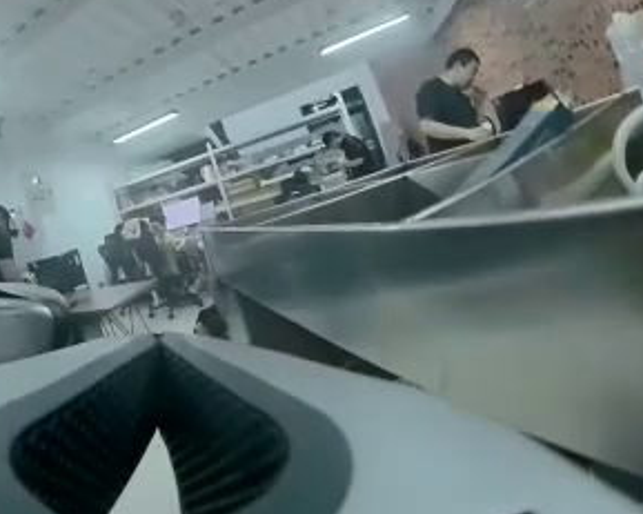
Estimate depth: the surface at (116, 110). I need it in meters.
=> 3.24 m.
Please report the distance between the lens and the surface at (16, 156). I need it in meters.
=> 2.57 m.
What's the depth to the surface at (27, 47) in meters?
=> 1.44 m.
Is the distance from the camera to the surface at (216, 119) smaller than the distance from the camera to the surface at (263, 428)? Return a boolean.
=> False
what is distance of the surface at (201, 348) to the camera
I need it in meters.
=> 0.10 m.
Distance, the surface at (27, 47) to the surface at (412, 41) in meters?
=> 4.50 m.
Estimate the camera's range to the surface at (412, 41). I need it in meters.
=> 4.10 m.
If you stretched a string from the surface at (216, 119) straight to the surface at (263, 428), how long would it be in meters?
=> 4.25 m.
